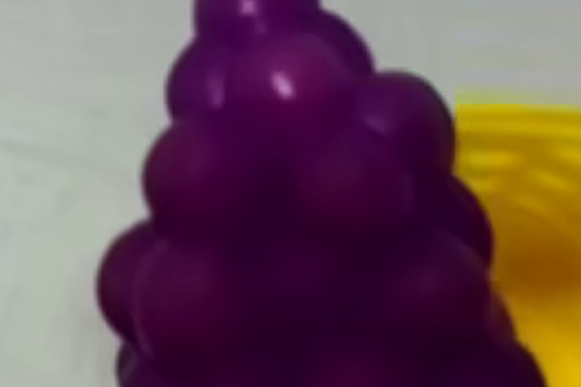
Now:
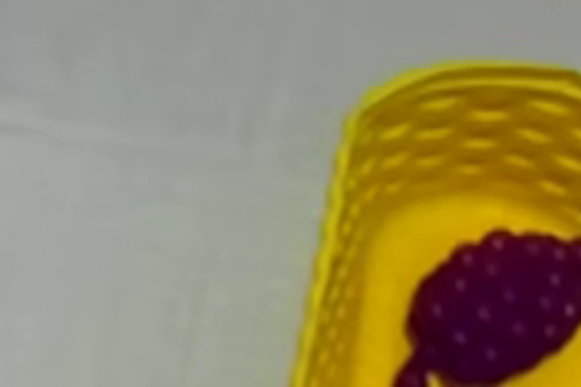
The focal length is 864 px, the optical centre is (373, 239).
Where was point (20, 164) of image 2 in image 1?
out of view
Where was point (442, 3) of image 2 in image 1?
out of view
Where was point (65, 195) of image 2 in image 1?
out of view
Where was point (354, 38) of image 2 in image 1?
out of view
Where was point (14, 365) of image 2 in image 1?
out of view
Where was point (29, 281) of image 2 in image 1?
out of view
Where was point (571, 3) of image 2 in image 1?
out of view
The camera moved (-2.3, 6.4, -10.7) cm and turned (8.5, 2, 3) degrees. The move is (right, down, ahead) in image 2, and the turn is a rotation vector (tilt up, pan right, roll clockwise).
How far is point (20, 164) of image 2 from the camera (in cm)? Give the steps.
Same point in image 1: out of view, so can't triangulate
Estimated depth ≈ 41.5 cm
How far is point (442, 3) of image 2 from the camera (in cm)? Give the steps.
Same point in image 1: out of view, so can't triangulate
Estimated depth ≈ 47.7 cm
